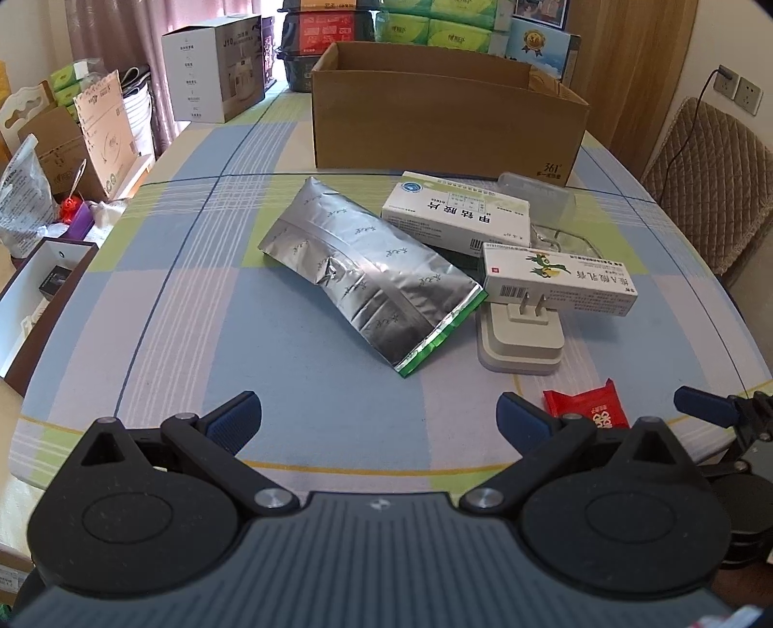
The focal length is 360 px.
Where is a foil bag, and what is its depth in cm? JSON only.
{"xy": [370, 276], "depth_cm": 24.4}
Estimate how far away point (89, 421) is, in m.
0.194
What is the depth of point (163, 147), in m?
1.386
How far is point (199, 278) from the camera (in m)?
0.294
